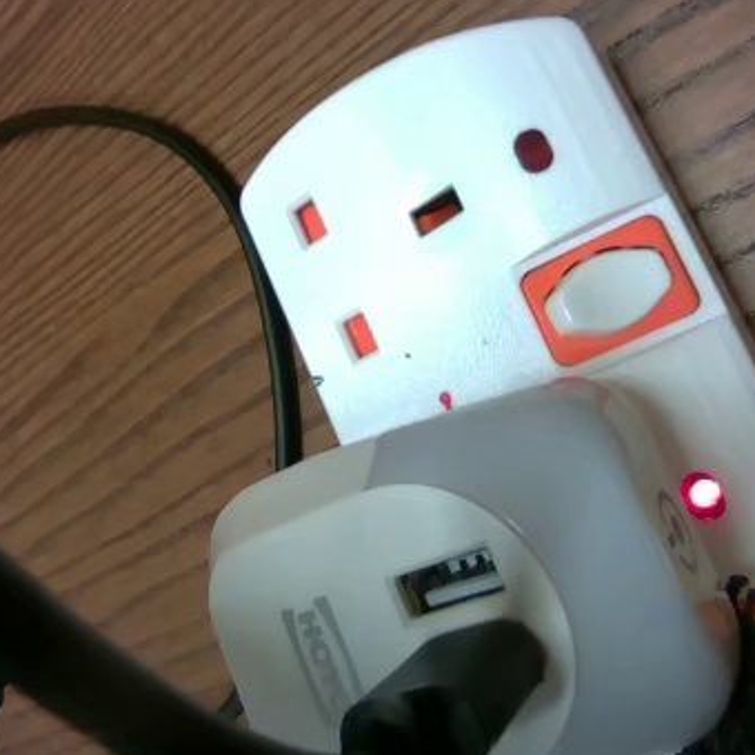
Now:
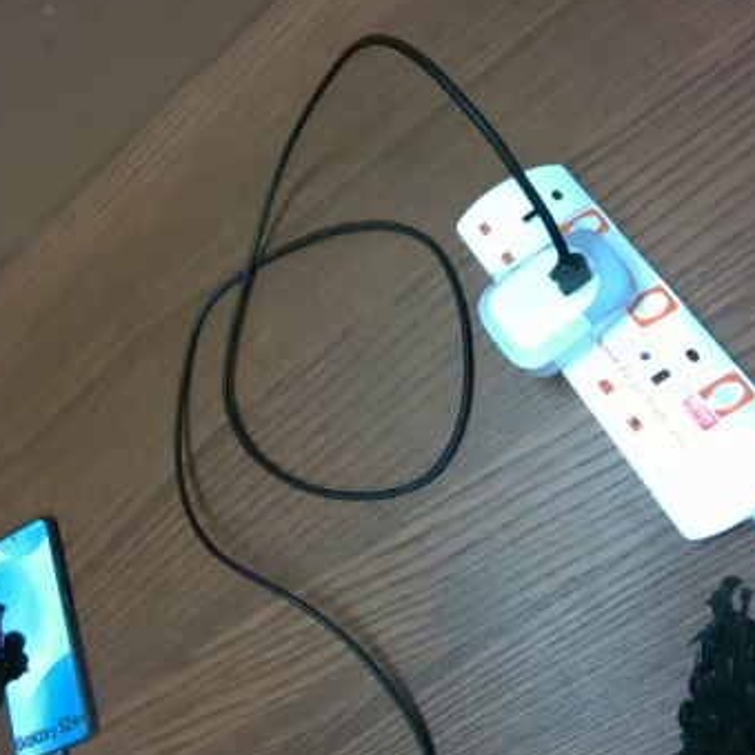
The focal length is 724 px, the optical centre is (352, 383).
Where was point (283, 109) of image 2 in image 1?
out of view
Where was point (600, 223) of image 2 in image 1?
[669, 281]
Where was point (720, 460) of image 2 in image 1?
out of view
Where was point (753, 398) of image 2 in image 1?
out of view
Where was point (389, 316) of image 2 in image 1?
[146, 354]
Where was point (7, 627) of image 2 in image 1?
out of view
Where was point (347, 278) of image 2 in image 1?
[77, 239]
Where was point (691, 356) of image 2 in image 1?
out of view
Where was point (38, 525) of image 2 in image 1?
out of view
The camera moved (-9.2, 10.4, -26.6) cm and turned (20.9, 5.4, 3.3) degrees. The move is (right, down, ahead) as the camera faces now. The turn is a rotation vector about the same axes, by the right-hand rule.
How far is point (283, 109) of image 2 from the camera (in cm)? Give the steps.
Same point in image 1: out of view, so can't triangulate
Estimated depth ≈ 50.9 cm
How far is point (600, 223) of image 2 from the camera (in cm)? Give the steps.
Same point in image 1: (669, 281)
Lens distortion: small
Corrected for the turn = (669, 281) rotated by (-20.9, -5.4, -3.3) degrees = (595, 531)
Shift in y = 531 - 223 = 308 px
Pixels from centre = 531 - 383 = 148 px
Depth = (focal length × move down - pixels from centre × move ahead) / shift = (724 × 10.4 - 148 × (-26.6)) / 308 = (7529.6 - (-3936.8)) / 308 = 11466.4 / 308 = 37.2 cm
